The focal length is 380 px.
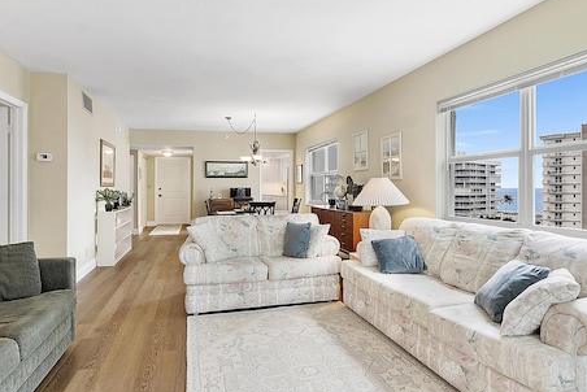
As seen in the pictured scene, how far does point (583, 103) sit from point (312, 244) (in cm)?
254

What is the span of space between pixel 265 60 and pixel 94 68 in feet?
6.46

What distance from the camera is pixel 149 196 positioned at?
1069 centimetres

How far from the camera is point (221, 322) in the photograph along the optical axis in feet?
11.0

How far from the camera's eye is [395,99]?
478cm

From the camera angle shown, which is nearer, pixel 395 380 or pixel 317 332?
pixel 395 380

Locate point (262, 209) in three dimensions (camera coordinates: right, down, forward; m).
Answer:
(-0.58, 0.25, 7.17)

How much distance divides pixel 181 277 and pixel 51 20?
10.7 ft

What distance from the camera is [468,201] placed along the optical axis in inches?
150

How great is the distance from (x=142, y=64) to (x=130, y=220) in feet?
12.7

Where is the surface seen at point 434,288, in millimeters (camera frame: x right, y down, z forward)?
(1036, 680, 2816)

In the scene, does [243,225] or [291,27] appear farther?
[243,225]

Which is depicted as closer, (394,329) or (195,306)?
(394,329)

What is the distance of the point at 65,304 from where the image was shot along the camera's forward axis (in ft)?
8.29

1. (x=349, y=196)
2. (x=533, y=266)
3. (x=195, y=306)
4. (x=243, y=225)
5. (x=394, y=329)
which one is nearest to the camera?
(x=533, y=266)

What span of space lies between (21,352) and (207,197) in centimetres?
738

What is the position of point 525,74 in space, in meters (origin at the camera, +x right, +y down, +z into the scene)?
(1.81, -0.95, 2.95)

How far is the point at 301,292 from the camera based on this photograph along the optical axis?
12.5ft

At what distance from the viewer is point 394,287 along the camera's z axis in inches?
113

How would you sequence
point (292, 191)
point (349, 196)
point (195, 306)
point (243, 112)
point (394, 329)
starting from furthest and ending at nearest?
point (292, 191) → point (243, 112) → point (349, 196) → point (195, 306) → point (394, 329)

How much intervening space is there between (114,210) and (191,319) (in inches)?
128

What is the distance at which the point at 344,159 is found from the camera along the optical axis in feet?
21.1

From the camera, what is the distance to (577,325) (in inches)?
67.1
